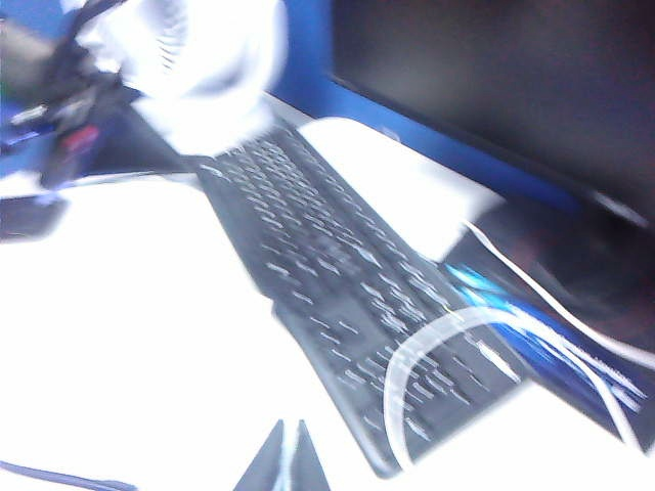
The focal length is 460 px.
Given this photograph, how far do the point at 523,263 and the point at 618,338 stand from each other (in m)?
0.11

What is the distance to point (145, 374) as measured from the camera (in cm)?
41.0

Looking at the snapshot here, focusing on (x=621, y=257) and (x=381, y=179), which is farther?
(x=381, y=179)

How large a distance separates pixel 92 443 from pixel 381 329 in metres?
0.25

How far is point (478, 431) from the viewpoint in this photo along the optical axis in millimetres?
371

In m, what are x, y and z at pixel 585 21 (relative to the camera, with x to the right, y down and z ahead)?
(0.155, -0.136, 0.287)

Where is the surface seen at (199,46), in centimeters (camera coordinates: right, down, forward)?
(-15.4, -22.7, 53.7)

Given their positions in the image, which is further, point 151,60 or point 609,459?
point 151,60

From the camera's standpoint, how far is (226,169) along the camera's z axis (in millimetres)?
579

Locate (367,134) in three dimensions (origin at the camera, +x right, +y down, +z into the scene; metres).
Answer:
(0.050, -0.158, 0.672)

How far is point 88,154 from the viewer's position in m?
0.28

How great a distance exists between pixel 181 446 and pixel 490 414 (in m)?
0.25

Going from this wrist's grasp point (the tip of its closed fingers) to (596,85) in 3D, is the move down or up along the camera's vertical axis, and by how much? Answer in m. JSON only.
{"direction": "up", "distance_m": 0.139}

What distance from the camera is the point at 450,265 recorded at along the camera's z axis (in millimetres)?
479

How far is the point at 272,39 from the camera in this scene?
2.140 ft

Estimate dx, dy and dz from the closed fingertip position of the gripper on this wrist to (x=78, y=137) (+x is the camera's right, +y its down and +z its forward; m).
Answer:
(-0.142, -0.100, 0.181)

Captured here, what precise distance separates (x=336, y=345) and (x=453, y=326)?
0.10 meters

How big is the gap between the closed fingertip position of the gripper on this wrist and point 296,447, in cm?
0.7

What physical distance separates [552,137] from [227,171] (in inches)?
14.65

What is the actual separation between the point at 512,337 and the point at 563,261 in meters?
0.10

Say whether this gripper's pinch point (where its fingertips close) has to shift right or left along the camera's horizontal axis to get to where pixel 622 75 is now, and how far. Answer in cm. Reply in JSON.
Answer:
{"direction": "right", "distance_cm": 18.6}

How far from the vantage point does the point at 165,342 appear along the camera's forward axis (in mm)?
431

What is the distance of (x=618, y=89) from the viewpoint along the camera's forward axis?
0.959ft

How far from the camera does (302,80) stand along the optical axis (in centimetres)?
75.0

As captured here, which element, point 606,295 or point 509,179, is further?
point 509,179
